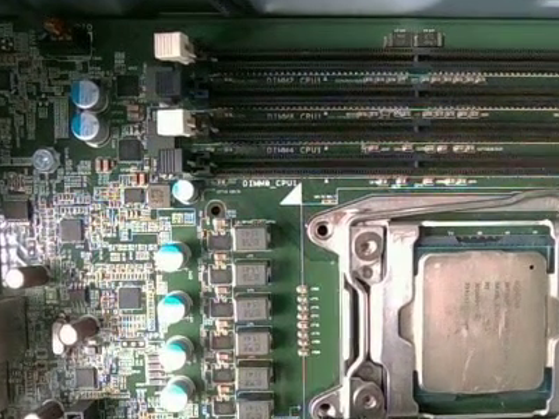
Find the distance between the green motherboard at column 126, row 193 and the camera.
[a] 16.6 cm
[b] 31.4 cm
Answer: [a] 16.6 cm
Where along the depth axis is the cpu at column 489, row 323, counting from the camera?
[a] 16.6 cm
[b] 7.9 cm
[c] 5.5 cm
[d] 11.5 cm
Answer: [a] 16.6 cm
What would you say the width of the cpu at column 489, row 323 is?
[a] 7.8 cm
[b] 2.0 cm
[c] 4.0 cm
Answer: [c] 4.0 cm
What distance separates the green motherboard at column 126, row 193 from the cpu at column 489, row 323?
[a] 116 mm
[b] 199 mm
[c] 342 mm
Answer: [a] 116 mm
